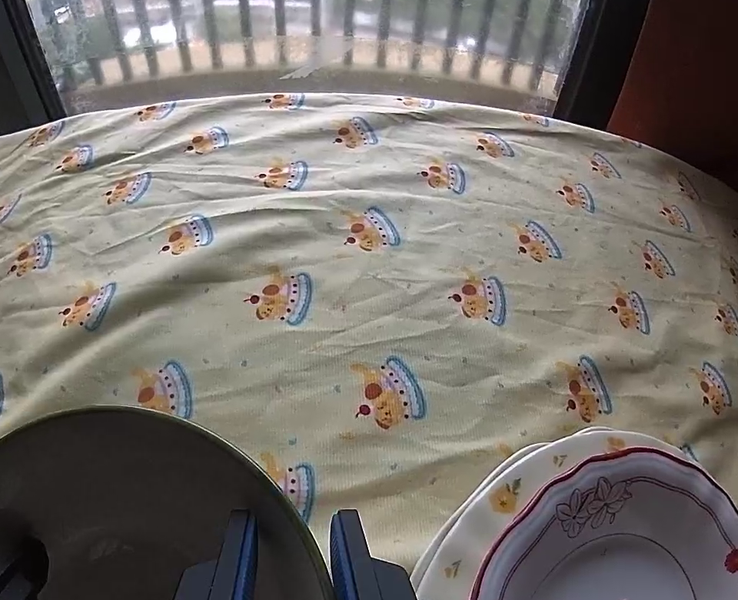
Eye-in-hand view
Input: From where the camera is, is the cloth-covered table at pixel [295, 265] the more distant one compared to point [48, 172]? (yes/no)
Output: No
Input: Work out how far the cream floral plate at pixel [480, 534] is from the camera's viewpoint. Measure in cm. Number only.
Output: 15.9
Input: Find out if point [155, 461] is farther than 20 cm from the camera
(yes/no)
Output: No
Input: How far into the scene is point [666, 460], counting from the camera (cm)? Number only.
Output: 17.3
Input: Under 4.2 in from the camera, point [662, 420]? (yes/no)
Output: No
